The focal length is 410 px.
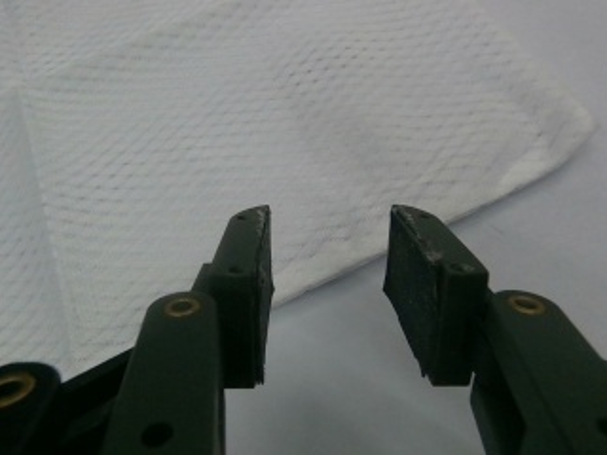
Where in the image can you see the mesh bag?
[238,105]

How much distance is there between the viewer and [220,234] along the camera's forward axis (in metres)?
0.155

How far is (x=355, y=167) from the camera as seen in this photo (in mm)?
159

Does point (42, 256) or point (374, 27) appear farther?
point (374, 27)

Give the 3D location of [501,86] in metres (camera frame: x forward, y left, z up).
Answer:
(0.165, -0.080, 0.057)

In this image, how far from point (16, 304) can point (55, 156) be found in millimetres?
68

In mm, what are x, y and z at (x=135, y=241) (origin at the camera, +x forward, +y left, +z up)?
(159, 65, -5)

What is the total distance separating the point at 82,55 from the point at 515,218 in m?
0.217

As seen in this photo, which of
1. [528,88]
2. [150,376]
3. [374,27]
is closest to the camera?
[150,376]

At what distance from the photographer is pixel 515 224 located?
14.0 centimetres

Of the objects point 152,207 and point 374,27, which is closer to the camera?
point 152,207

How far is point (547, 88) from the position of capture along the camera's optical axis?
0.530 ft

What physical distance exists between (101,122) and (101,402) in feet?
0.525

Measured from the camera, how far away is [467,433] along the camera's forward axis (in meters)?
0.115

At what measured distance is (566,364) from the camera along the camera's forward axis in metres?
0.055

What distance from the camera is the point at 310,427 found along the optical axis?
12.2cm

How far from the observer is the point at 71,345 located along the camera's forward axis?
5.70 inches
